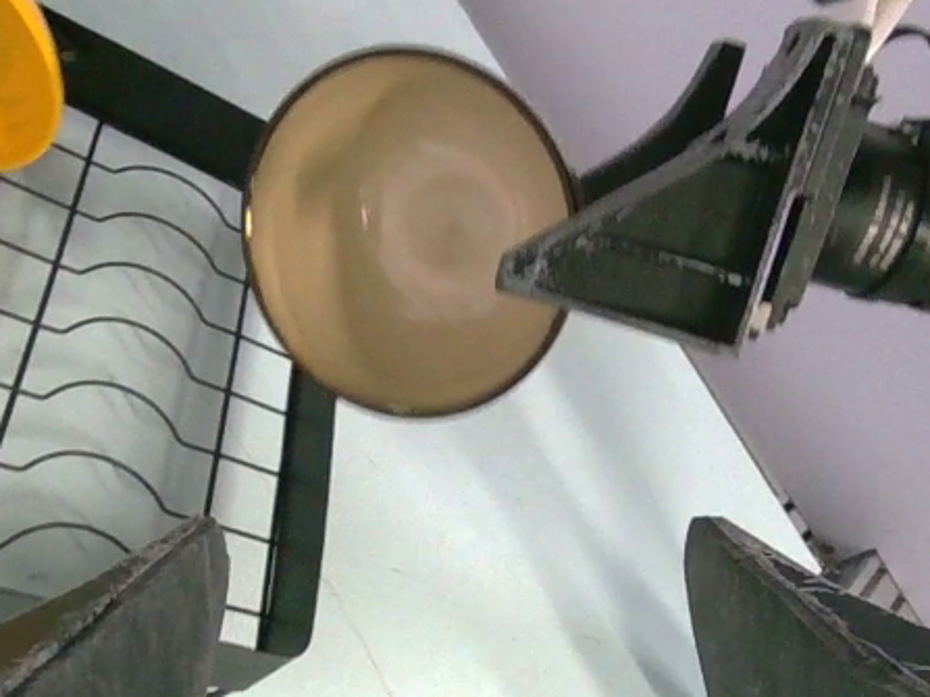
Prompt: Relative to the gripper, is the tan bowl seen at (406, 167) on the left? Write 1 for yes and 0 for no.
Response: 1

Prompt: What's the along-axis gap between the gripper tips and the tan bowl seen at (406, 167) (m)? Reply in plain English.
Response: About 0.209m, forward only.

